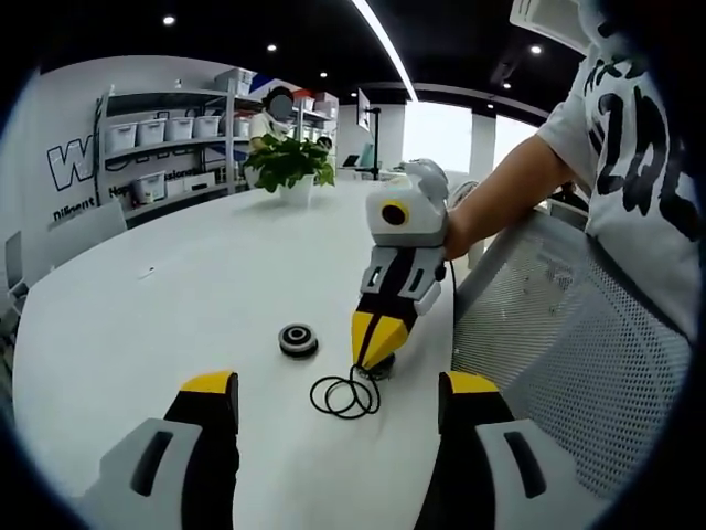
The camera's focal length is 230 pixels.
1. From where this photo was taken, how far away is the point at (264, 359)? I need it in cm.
23.3 centimetres or so.
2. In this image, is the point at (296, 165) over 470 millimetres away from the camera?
yes
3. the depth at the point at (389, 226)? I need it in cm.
Estimated at 21.8 centimetres.
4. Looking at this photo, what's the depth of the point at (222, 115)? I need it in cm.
It's 197.0 centimetres away.
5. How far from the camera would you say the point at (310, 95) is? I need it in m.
Estimated at 3.637 metres.
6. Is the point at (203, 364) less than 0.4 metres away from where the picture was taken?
yes
